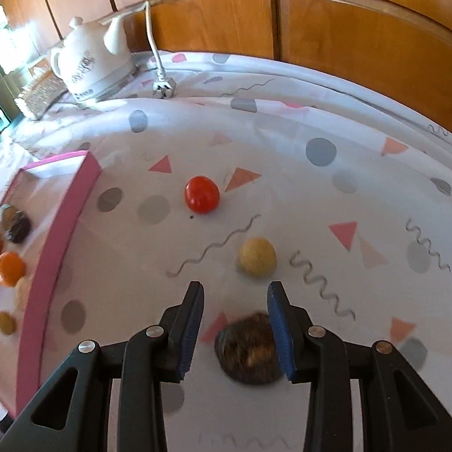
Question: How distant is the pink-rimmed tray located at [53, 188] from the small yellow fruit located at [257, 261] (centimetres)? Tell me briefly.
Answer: About 27.7 cm apart.

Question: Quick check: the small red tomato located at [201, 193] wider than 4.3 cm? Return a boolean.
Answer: false

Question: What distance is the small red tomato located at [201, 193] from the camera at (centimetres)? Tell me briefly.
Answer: It's roughly 18.2 cm from the lens.

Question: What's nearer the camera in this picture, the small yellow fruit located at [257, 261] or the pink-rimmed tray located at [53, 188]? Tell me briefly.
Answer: The small yellow fruit.

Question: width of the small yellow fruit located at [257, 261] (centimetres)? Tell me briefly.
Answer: 2.8 cm

